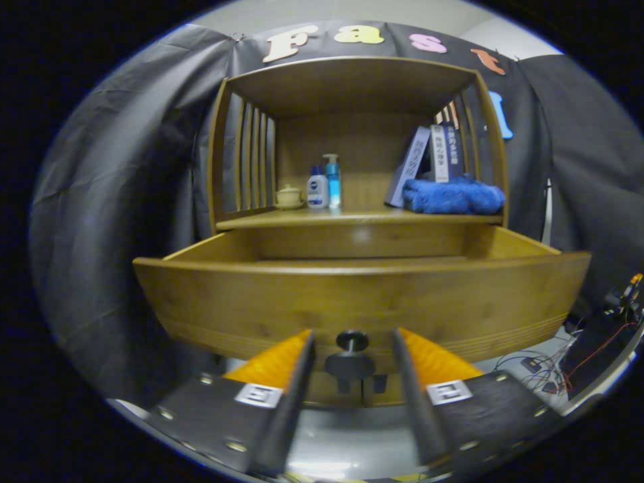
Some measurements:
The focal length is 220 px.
Find how much deeper pixel (434, 205) is than the drawer @ (361, 294) in this image.
The gap is 18.0 centimeters.
Which of pixel (320, 329) or pixel (194, 190) is the shorter distance from the camera?
Pixel (320, 329).
Looking at this photo, what's the depth of pixel (384, 290)?
I'd estimate 12.4 centimeters.
At what distance from the camera does pixel (280, 157) appear?
67.1 centimeters.
Distance of pixel (488, 394) from the lens?
Roughly 4.1 centimeters.
Now find how far the drawer @ (361, 294) is from pixel (488, 394).
Around 9.6 centimeters.
How much distance separates the camera from pixel (425, 184)?
It's roughly 33.0 centimeters from the lens.
